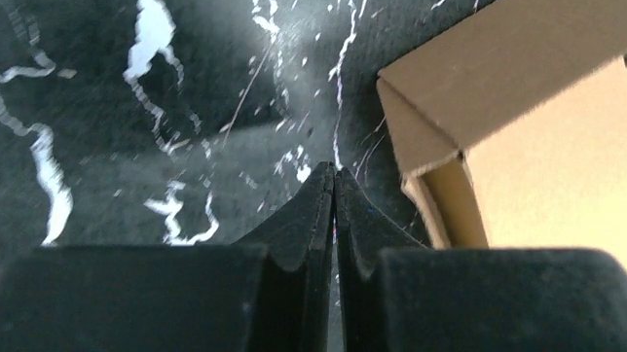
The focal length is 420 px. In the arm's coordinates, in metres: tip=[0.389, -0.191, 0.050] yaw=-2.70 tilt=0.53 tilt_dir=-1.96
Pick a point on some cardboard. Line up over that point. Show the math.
Cardboard: at (572, 110)
Spot straight below the gripper: (303, 130)
Error right in the picture ~ 0.071 m
Error up in the picture ~ 0.026 m
Picture right, in the arm's axes = (cos(yaw), sin(yaw)) = (cos(-2.70), sin(-2.70)) = (-0.904, -0.427)
Picture up, in the arm's axes = (-sin(yaw), cos(yaw)) = (0.427, -0.904)
Move = error right * picture right + error up * picture up = 0.071 * (-0.904, -0.427) + 0.026 * (0.427, -0.904) = (-0.053, -0.054) m
New position = tip + move = (0.389, -0.191) + (-0.053, -0.054) = (0.336, -0.245) m
Length of the move = sqrt((-0.053)**2 + (-0.054)**2) = 0.076 m
Lined up to begin with (within 0.02 m)? 0.076 >= 0.02, so no
